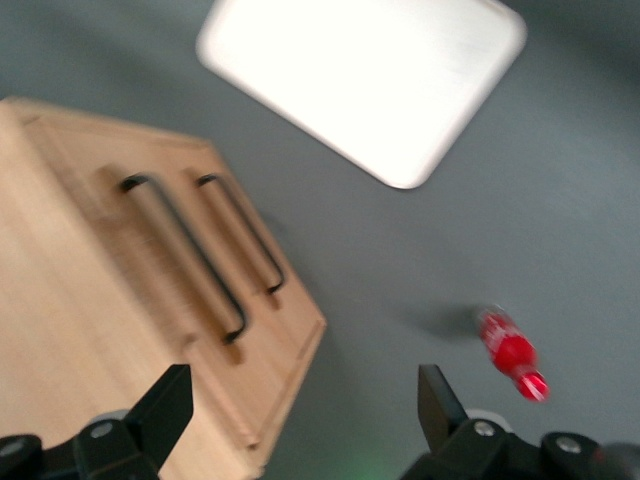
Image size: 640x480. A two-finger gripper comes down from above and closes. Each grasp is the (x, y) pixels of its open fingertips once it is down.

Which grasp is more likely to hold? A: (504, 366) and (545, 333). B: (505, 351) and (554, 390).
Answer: B

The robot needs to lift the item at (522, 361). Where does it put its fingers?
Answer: [[496, 375], [553, 369]]

